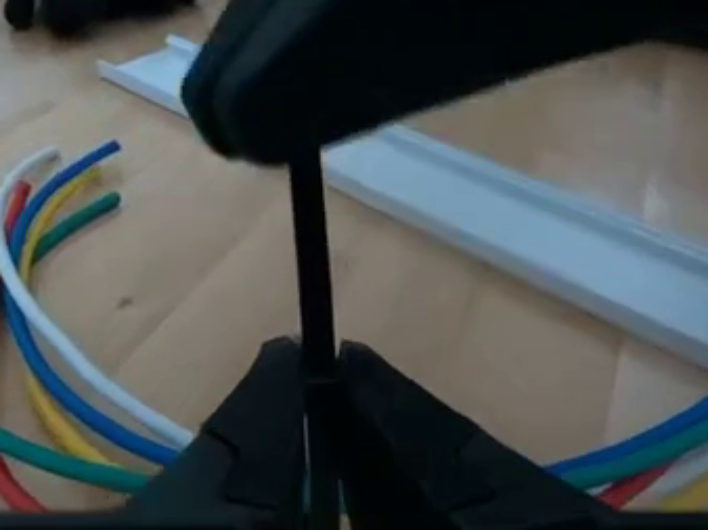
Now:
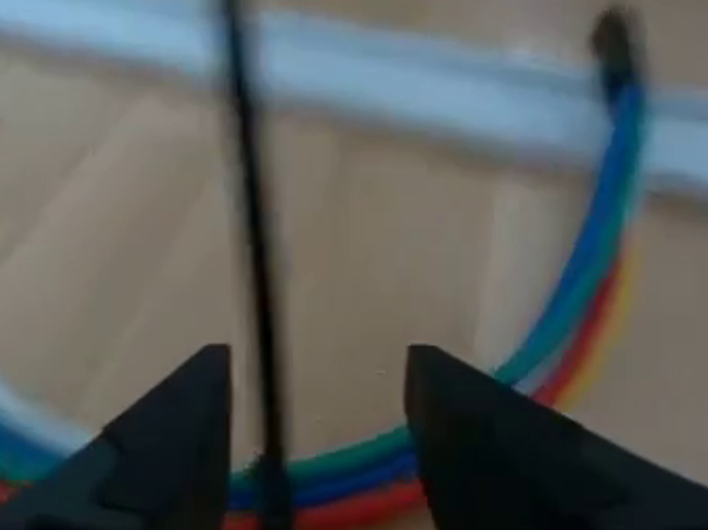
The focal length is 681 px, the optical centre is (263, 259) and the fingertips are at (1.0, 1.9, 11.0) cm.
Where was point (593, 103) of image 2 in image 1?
out of view
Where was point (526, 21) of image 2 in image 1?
[659, 185]
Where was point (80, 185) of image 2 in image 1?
[222, 272]
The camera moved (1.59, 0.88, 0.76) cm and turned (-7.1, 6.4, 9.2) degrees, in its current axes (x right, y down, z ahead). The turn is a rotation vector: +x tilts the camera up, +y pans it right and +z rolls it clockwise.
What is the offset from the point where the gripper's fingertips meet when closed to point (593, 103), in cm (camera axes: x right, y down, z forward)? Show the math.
In image 1: out of view, so can't triangulate
Depth by eye: about 23.5 cm
Right of the camera = (x - centre x) * depth / focal length = (593 - 263) * 23.5 / 681 = 11.4 cm
Down from the camera = (y - centre y) * depth / focal length = (103 - 259) * 23.5 / 681 = -5.4 cm
From the fingertips = (right, down, depth) - fingertips = (11.4, -5.4, 23.5) - (1.0, 1.9, 11.0) = (10.4, -7.3, 12.5) cm
Is that point where the fingertips would close? no
